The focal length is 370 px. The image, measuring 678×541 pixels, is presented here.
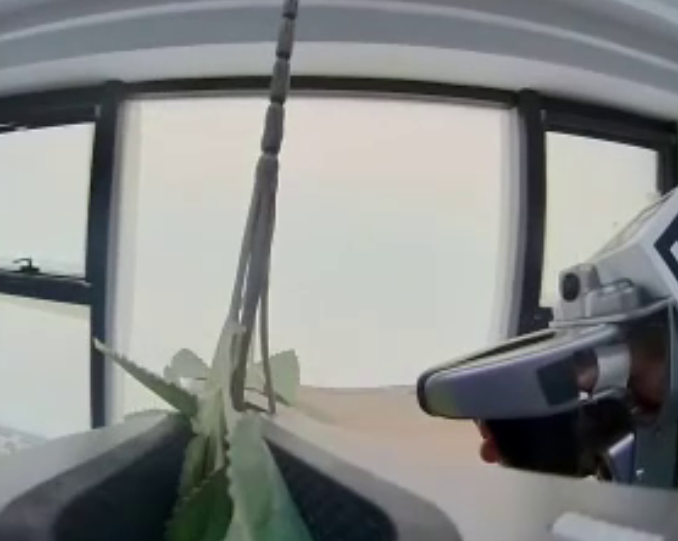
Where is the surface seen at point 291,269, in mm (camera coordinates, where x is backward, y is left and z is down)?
(-1444, 181, -4)

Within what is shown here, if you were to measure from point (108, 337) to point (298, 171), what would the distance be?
1.032m

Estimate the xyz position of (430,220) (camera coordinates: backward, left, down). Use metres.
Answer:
(-1.498, -0.361, -0.191)

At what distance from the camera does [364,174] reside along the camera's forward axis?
144.8 cm

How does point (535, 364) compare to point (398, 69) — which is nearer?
point (535, 364)

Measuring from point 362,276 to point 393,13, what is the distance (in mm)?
942

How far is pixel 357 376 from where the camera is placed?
151.8 centimetres

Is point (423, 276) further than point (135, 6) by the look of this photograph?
Yes

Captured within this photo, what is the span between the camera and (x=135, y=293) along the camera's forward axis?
1369 mm

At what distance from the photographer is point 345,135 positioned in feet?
4.674

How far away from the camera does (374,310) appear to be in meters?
1.500

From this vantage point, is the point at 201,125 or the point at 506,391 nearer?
the point at 506,391

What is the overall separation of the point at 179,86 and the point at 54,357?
133.2cm

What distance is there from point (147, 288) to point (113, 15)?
1.092m

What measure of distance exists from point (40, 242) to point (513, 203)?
6.701ft

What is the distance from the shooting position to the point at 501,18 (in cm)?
113.3

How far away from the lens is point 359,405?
38.18 inches

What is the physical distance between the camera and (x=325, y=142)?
1.417m

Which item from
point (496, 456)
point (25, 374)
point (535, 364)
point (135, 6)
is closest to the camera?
point (535, 364)

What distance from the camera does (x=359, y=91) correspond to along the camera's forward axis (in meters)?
1.367

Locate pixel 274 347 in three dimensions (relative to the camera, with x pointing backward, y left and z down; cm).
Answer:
(-146.3, 24.7, 31.1)

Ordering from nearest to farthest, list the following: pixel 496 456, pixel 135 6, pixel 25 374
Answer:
pixel 496 456
pixel 135 6
pixel 25 374

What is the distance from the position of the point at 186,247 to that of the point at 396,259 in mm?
832
